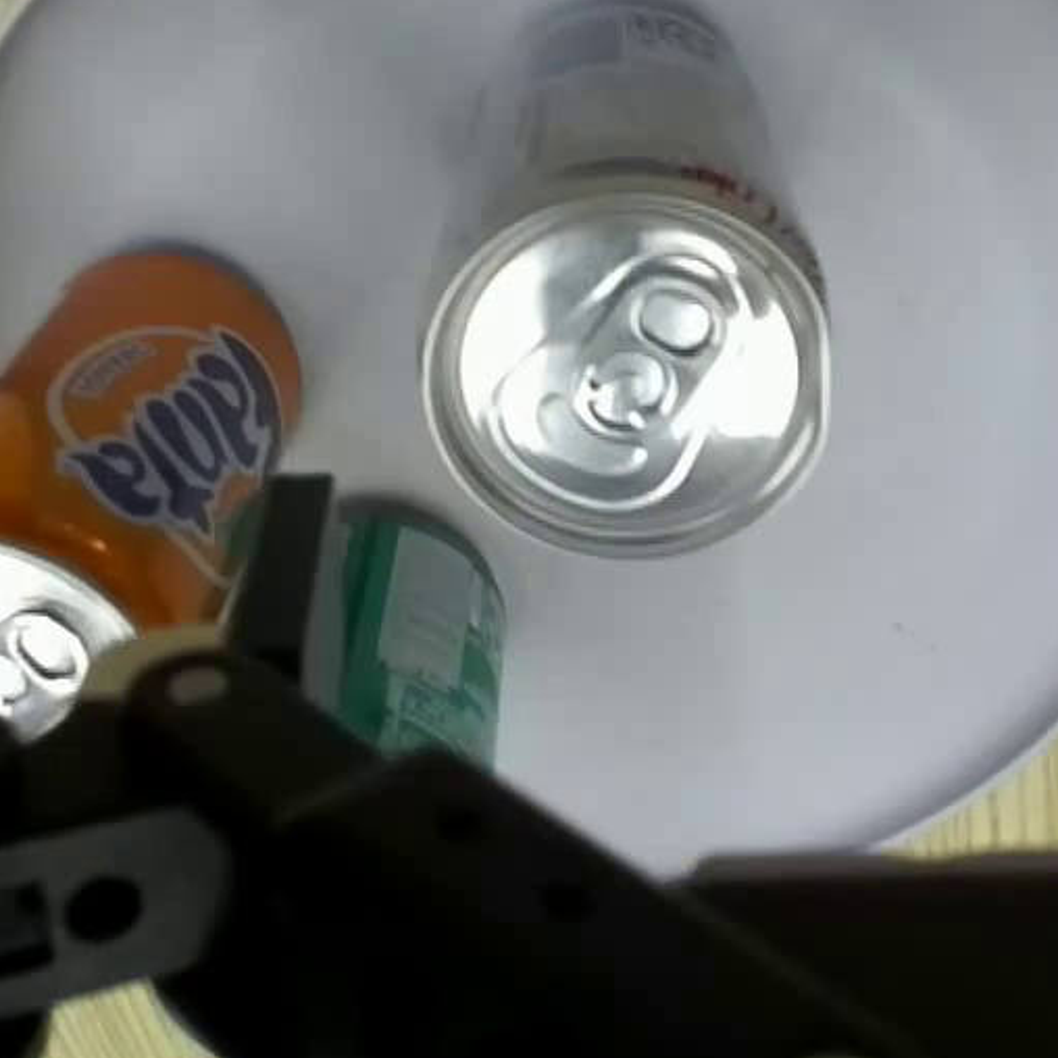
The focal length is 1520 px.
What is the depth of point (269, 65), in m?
0.291
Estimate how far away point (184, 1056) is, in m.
0.434
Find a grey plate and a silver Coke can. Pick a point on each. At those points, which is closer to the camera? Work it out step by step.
Grey plate: pixel (775, 688), depth ≈ 35.0 cm
Silver Coke can: pixel (627, 323), depth ≈ 19.6 cm
Comparison: 19.6 < 35.0
Answer: silver Coke can
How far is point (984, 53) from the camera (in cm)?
27.7
